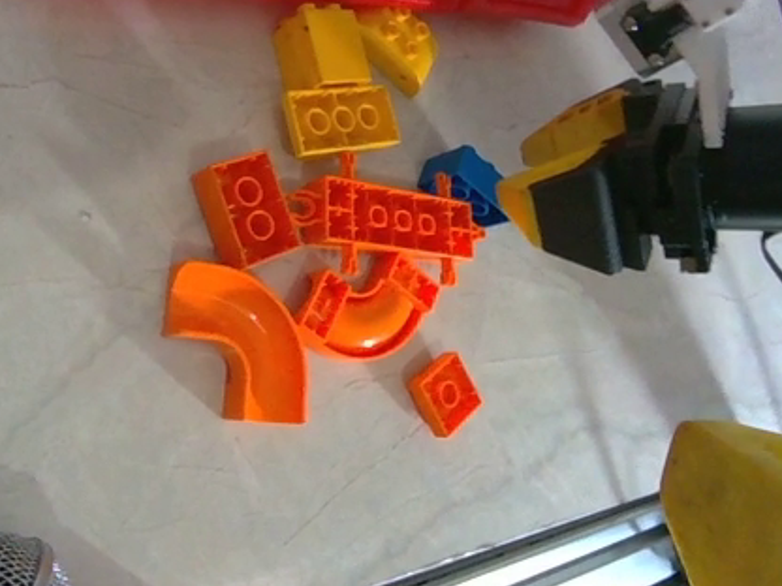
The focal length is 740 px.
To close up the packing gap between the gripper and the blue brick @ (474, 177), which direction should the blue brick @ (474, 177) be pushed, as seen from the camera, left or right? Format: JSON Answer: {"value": "left"}
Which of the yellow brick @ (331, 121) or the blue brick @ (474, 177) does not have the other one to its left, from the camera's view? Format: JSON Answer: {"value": "the yellow brick"}
